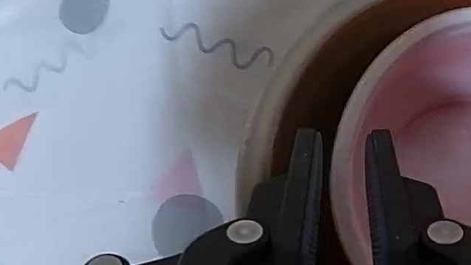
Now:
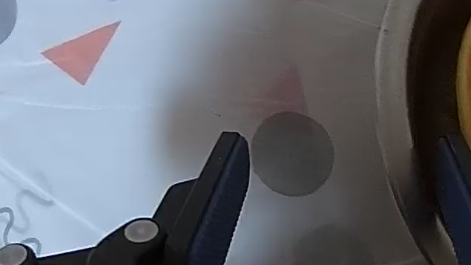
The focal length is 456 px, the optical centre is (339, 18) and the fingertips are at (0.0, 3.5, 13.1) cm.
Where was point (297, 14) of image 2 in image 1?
[190, 99]
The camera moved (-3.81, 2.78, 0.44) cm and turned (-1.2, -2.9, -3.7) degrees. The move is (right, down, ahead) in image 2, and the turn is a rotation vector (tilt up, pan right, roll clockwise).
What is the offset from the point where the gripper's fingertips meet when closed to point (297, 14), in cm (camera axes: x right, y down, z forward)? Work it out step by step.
In image 1: (190, 99)
Lens distortion: too large to triangulate
Estimated depth ≈ 18.2 cm
Right of the camera = (x − centre x) × depth / focal length = (297 − 339) × 18.2 / 456 = -1.7 cm
Down from the camera = (y − centre y) × depth / focal length = (14 − 18) × 18.2 / 456 = -0.2 cm
From the fingertips = (right, down, depth) − fingertips = (-1.7, -0.2, 18.2) − (0.0, 3.5, 13.1) = (-1.7, -3.7, 5.1) cm
Between the fingers? no
